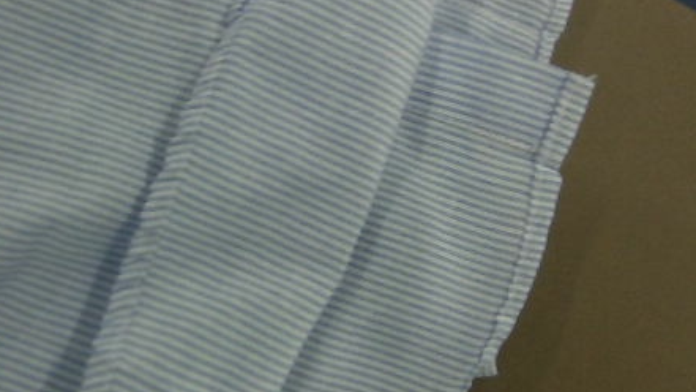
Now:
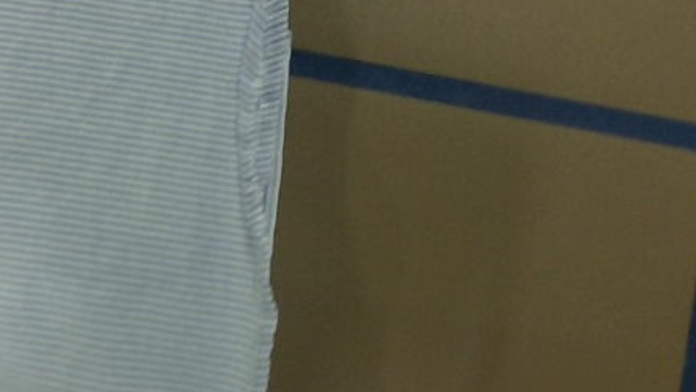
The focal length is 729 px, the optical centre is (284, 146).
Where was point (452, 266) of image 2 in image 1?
[687, 164]
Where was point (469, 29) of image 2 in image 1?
out of view
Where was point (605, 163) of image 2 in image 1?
out of view
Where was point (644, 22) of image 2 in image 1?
out of view
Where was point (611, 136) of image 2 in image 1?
out of view
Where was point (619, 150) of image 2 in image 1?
out of view
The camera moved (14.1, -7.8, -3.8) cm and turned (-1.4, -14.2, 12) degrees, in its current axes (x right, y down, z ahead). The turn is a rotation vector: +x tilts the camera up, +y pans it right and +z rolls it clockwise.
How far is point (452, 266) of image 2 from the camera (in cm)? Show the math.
Match in image 1: (687, 164)
Lens distortion: small
Corrected for the turn = (687, 164) rotated by (1.4, 14.2, -12) degrees = (958, 26)
Disparity in x = 958 − 452 = 506 px
Pixels from centre = 958 − 284 = 674 px
Depth = (focal length × move right − pixels from centre × move ahead) / disparity = (729 × 14.1 − 674 × (-3.8)) / 506 = (10278.9 − (-2561.2)) / 506 = 12840.1 / 506 = 25.4 cm
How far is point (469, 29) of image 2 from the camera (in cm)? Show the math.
Match in image 1: out of view, so can't triangulate
Depth by eye ≈ 26.0 cm
